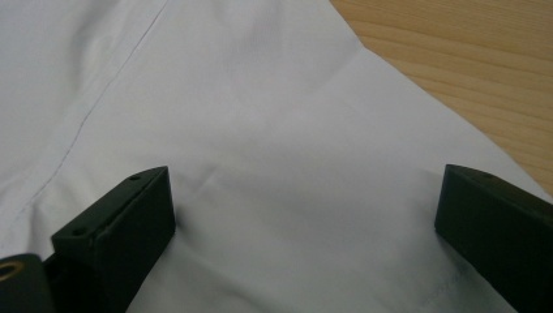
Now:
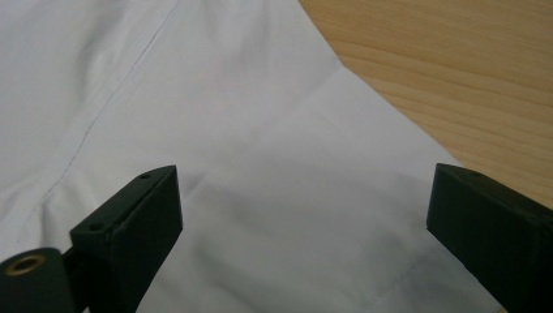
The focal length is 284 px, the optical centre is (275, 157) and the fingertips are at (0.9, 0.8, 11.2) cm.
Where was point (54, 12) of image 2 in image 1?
out of view
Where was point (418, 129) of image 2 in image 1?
[452, 114]
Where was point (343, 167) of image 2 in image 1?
[370, 158]
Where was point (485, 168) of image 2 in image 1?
[531, 157]
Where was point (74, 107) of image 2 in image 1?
[69, 96]
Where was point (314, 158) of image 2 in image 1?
[337, 148]
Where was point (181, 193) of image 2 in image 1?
[183, 191]
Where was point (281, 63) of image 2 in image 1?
[296, 44]
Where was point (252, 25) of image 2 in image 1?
[263, 3]
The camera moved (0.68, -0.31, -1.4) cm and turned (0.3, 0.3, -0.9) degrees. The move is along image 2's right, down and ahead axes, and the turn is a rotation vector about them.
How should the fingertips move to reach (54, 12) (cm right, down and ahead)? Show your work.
Match in image 1: out of view, so can't triangulate
Depth ≈ 16.2 cm
Right of the camera ≈ -12.7 cm
Down from the camera ≈ -8.4 cm
From the fingertips = (right, down, depth) - fingertips = (-12.7, -8.4, 16.2) - (0.9, 0.8, 11.2) = (-13.6, -9.2, 5.0) cm
Between the fingers? no
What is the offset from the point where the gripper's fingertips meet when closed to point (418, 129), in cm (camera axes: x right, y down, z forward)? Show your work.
Match in image 1: (452, 114)
Lens distortion: small
Corrected for the turn = (452, 114) rotated by (-0.3, -0.3, 0.9) degrees = (450, 118)
Parallax in x = 450 - 418 = 32 px
Pixels from centre = 450 - 275 = 175 px
Depth = (focal length * move right - pixels from centre * move ahead) / parallax = (284 * 0.68 - 175 * (-1.4)) / 32 = (193.12 - (-245)) / 32 = 438.12 / 32 = 13.7 cm
Right of the camera = (x - centre x) * depth / focal length = (418 - 275) * 13.7 / 284 = 6.9 cm
Down from the camera = (y - centre y) * depth / focal length = (129 - 157) * 13.7 / 284 = -1.4 cm
From the fingertips = (right, down, depth) - fingertips = (6.9, -1.4, 13.7) - (0.9, 0.8, 11.2) = (6.0, -2.2, 2.5) cm
Between the fingers? no
